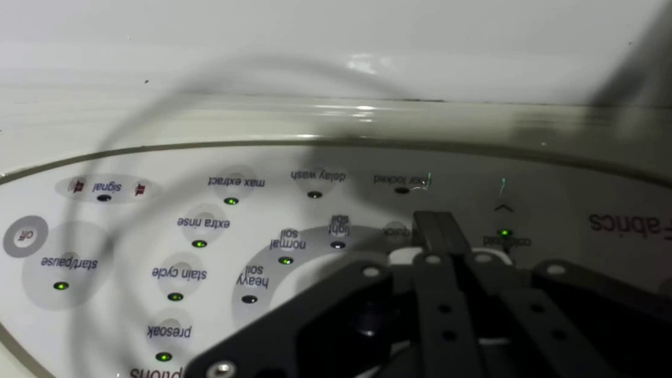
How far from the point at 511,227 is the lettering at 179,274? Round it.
5in.
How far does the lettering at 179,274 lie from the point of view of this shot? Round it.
7in.
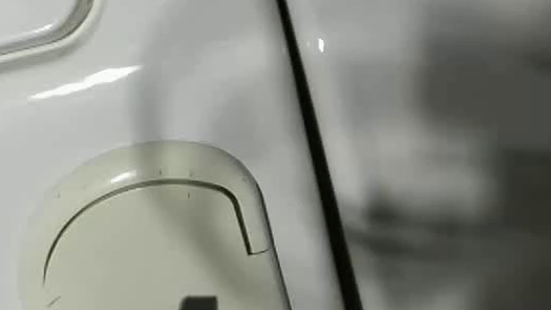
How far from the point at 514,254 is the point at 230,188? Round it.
6in.
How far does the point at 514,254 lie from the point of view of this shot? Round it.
17in.
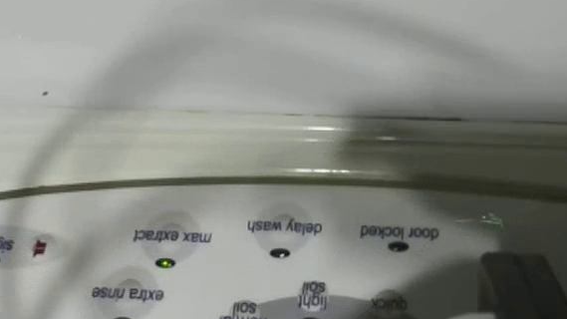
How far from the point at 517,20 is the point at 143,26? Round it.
5in.
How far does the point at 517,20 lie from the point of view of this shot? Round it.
9in.
